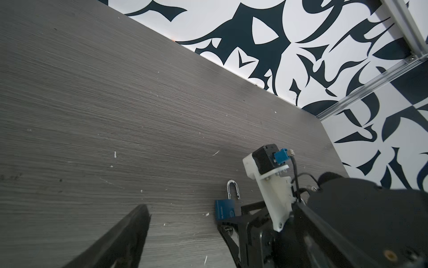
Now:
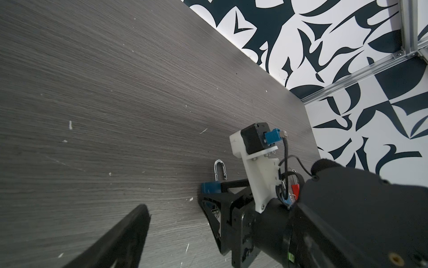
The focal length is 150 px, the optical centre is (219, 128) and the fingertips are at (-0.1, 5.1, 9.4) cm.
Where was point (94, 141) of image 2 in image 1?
[130, 165]
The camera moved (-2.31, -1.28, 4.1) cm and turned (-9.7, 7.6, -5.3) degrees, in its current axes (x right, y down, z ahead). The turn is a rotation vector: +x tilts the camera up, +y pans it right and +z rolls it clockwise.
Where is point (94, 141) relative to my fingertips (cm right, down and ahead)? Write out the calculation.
Match in image 1: (130, 165)
Lens distortion: small, but non-square pixels can throw off triangulation
Depth ≈ 18.1 cm
Right of the camera = (x - centre x) · depth / focal length = (94 - 219) · 18.1 / 150 = -15.1 cm
Down from the camera = (y - centre y) · depth / focal length = (141 - 128) · 18.1 / 150 = 1.6 cm
From the fingertips = (right, down, depth) - fingertips = (-15.1, 1.6, 18.1) - (-0.1, 5.1, 9.4) = (-15.0, -3.5, 8.7) cm
Between the fingers? no
